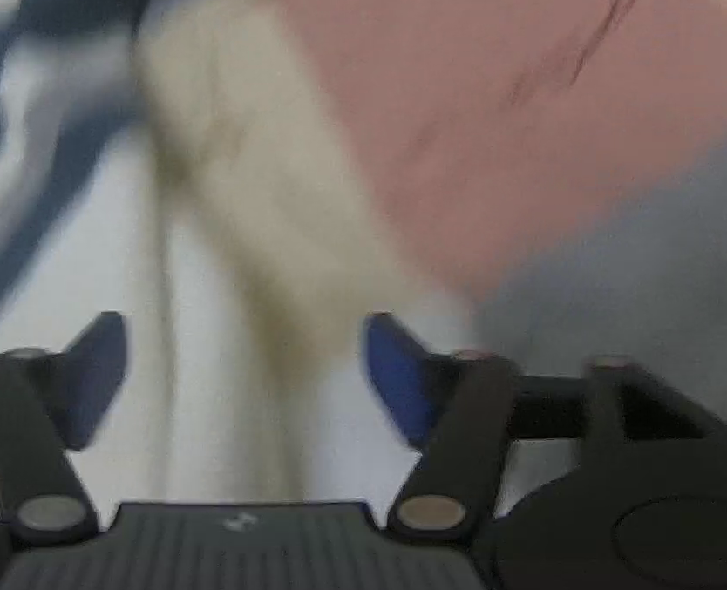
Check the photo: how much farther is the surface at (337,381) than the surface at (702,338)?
around 40 mm

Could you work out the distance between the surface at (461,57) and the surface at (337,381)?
around 146 mm

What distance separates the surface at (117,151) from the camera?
around 267 mm

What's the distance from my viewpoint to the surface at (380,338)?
around 124 mm

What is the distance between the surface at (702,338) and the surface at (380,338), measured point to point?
around 135 mm

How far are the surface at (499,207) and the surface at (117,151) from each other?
around 166 mm

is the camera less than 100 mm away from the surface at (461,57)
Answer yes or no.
no

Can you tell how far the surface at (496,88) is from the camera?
around 255 mm

